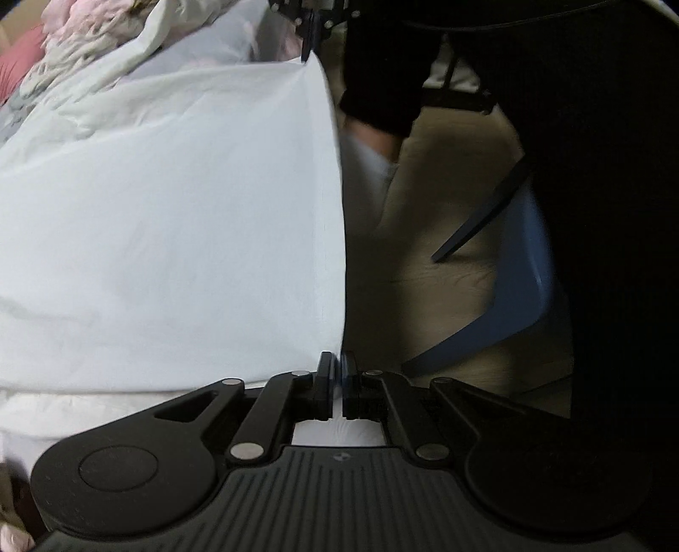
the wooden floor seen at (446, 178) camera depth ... 85.9 cm
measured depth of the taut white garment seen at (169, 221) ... 21.5 cm
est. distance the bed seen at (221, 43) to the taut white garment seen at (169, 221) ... 30.5 cm
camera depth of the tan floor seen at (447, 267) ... 77.4 cm
